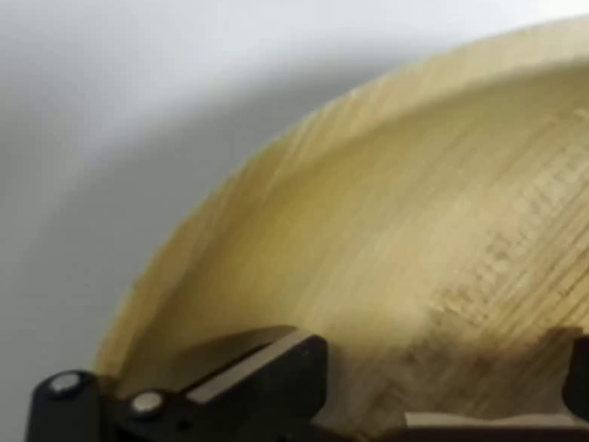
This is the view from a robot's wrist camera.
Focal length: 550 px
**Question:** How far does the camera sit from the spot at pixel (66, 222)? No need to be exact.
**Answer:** It's about 17 cm away.

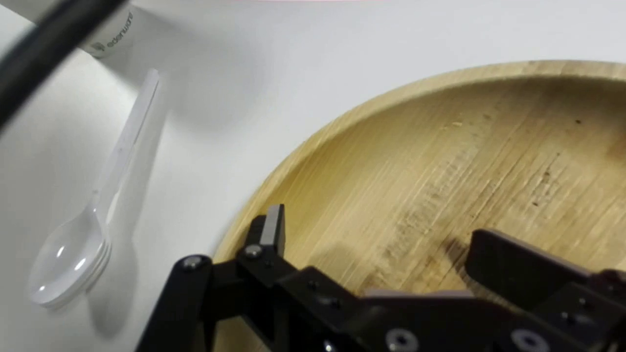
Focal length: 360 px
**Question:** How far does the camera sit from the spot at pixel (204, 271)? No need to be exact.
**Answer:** It's about 11 cm away.

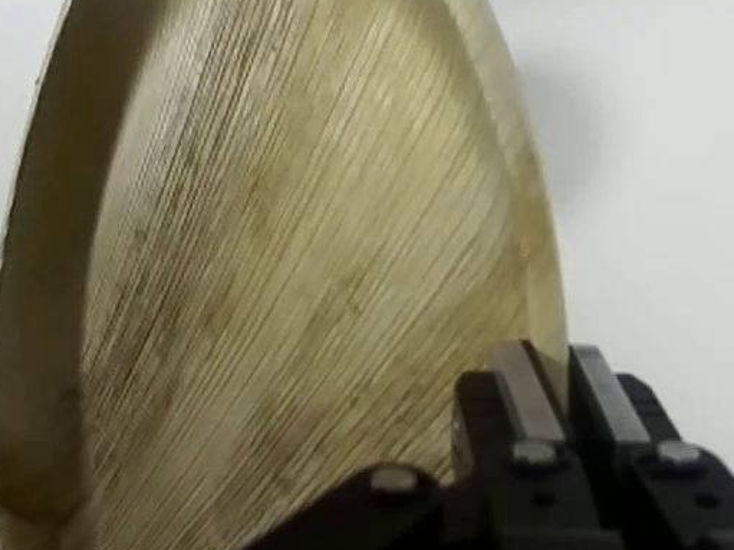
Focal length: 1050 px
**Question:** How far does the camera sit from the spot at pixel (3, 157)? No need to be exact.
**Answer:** It's about 94 cm away.

